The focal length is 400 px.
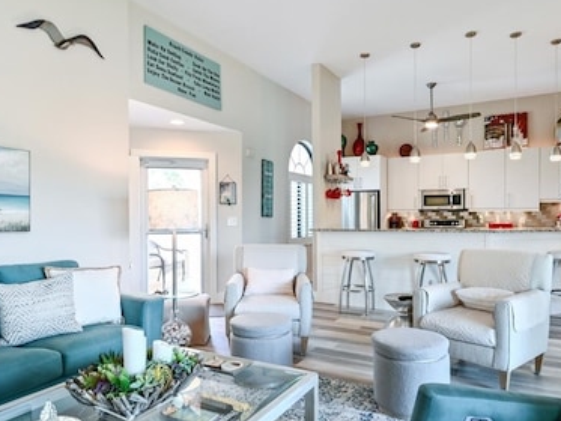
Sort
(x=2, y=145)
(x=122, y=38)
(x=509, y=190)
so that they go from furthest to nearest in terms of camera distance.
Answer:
1. (x=509, y=190)
2. (x=122, y=38)
3. (x=2, y=145)

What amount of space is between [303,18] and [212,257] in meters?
3.07

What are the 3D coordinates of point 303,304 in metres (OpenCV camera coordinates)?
(0.20, 0.79, 3.33)

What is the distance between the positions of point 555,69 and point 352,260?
13.1ft

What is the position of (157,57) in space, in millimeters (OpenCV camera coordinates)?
(-1259, -1564, 4288)

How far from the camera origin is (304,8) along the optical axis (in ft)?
13.5

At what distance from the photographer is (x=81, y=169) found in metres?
3.41

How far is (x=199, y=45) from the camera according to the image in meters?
4.83

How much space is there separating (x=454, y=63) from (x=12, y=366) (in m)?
5.83

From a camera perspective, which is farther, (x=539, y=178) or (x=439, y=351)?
(x=539, y=178)

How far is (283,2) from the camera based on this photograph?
401cm

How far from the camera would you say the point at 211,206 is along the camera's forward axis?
5.43m

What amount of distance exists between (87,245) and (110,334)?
44.3 inches

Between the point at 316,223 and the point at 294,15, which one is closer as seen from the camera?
the point at 294,15

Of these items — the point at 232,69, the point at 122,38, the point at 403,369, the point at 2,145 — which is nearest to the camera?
the point at 403,369

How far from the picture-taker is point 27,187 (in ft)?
9.83

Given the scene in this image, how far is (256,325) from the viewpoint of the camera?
287 cm

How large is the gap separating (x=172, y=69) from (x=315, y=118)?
196 cm

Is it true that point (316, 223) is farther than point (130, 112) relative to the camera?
Yes

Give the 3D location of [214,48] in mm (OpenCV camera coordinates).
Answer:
(-794, -1964, 5064)

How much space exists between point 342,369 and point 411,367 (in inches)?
36.0

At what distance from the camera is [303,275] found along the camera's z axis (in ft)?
12.3

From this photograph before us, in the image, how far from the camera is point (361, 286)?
5.23 m
